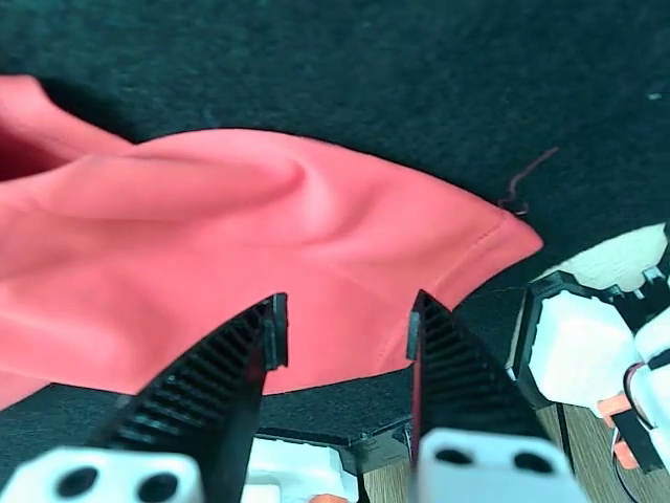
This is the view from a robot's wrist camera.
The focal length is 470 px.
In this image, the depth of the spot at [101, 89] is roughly 16 cm.
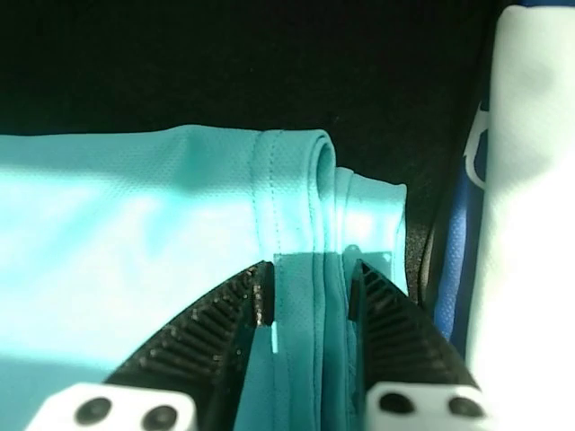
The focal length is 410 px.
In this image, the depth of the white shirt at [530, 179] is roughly 12 cm.
